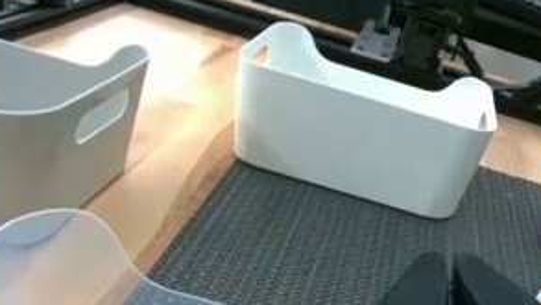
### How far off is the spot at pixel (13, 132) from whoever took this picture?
Approx. 31.0 cm.

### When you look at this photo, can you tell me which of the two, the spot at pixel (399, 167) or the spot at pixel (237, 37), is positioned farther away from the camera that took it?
The spot at pixel (237, 37).

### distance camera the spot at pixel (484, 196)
Approx. 50.5 cm.

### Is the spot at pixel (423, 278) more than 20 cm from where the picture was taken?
Nope.

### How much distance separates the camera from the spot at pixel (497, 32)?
Approx. 96.4 cm.

